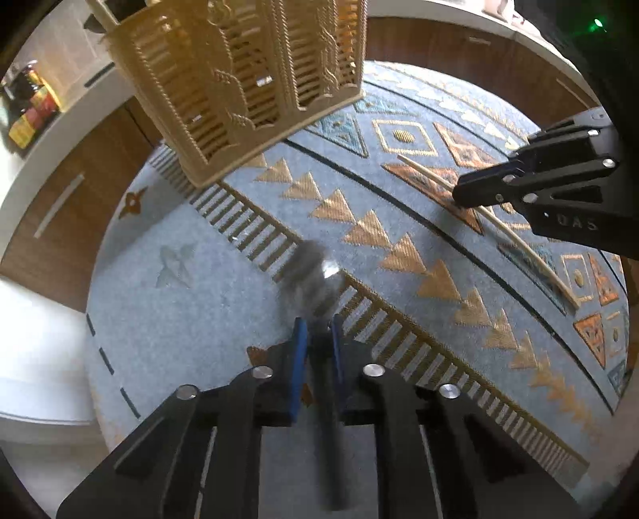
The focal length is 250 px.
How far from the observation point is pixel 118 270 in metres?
0.155

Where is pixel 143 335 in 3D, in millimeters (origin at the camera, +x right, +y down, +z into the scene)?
(-122, 49, 135)

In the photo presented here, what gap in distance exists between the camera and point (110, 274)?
0.506ft

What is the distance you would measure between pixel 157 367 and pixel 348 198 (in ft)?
0.563

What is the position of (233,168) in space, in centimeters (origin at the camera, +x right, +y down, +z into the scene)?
(-6.7, -7.6, 17.4)

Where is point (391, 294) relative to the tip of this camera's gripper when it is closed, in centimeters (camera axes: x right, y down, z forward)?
(4.1, -1.8, 0.3)

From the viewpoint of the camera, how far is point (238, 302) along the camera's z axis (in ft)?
0.454

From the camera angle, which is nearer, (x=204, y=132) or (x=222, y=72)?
(x=222, y=72)

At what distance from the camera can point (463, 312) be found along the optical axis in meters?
0.125

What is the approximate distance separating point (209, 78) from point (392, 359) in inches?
7.62

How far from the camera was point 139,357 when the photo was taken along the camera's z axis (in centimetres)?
12.9

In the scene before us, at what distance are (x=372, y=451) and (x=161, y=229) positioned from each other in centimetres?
20.9

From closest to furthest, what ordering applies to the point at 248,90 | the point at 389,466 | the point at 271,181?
1. the point at 389,466
2. the point at 248,90
3. the point at 271,181

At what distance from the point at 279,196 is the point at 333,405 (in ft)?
0.442

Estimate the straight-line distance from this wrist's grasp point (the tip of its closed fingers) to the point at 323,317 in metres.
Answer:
0.007

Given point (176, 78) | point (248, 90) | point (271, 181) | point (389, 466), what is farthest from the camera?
point (271, 181)

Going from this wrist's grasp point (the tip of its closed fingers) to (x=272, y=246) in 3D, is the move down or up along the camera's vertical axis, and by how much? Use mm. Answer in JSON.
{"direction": "up", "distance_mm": 46}

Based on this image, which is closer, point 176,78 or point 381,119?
point 176,78

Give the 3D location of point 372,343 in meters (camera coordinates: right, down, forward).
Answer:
(0.028, 0.042, 0.125)

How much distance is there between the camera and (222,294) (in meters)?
0.141

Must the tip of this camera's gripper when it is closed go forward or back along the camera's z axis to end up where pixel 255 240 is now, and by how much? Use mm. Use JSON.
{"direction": "forward", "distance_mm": 21}

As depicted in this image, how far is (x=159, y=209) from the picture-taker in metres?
0.171

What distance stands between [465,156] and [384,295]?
14.4cm

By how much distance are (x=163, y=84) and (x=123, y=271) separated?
0.145 metres

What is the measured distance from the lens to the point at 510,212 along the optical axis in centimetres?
14.6

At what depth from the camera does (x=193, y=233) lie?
159mm

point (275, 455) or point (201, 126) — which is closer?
point (275, 455)
